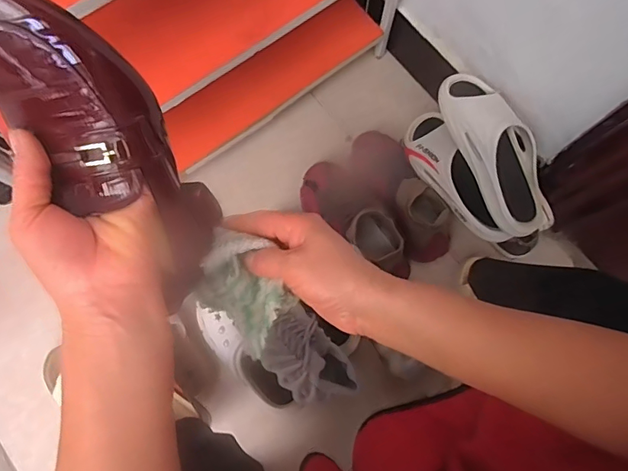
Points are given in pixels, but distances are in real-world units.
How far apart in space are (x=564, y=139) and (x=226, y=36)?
0.538 m

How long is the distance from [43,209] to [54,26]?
0.098 metres

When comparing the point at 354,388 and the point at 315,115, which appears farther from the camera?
the point at 315,115

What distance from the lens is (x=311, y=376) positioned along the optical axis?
63.5 centimetres

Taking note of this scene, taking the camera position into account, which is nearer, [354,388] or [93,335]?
[93,335]

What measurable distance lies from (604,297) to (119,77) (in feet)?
1.449

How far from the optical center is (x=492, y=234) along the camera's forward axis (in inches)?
27.19

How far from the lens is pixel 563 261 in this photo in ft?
2.764

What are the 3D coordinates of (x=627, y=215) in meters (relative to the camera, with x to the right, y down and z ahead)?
(0.496, -0.032, 0.712)

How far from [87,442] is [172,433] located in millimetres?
46

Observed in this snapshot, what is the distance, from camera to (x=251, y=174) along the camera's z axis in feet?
2.845

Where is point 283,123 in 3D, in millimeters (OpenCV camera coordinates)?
(-59, -216, 867)

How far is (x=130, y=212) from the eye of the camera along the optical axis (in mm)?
267

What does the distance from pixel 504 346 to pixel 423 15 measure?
0.663 m

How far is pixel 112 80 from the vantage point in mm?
258

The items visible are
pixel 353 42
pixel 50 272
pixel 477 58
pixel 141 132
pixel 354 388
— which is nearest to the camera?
pixel 50 272

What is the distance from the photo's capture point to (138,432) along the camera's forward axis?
0.250 meters

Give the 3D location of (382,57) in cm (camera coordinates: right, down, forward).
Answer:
(14.0, -36.4, 91.7)

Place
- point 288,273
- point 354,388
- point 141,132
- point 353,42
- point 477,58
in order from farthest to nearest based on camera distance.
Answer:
point 353,42 → point 477,58 → point 354,388 → point 288,273 → point 141,132

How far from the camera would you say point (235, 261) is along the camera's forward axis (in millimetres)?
340

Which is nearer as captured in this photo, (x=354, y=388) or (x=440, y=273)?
(x=354, y=388)

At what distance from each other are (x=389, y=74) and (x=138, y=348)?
0.810m

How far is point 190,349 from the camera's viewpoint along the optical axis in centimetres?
73.4
